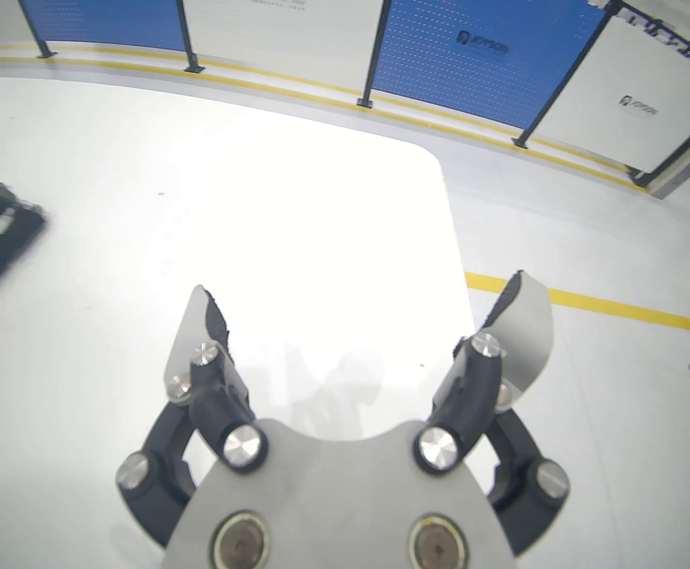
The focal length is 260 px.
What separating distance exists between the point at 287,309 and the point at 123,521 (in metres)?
0.175

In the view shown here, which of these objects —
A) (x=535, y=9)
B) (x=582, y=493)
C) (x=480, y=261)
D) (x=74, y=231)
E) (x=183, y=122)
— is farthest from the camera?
(x=535, y=9)

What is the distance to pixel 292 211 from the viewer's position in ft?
0.978

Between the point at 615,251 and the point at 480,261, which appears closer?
the point at 480,261

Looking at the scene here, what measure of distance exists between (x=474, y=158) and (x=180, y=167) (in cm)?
230.2

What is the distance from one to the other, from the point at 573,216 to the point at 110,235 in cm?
249.7

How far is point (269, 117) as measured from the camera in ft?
1.314

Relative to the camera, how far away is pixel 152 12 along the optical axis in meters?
1.869

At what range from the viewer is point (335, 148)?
0.382 meters

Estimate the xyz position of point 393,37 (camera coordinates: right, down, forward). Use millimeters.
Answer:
(376, -1827, 1893)

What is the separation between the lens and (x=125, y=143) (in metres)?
0.314

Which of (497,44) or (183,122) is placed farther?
(497,44)

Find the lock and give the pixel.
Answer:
[16,227]

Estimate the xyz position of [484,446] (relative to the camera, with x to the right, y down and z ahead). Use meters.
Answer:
(0.113, 0.139, 0.202)

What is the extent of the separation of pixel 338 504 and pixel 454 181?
2065mm

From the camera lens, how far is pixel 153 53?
2229 mm

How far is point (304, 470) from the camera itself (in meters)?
0.053

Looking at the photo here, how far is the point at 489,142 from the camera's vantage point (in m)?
2.280
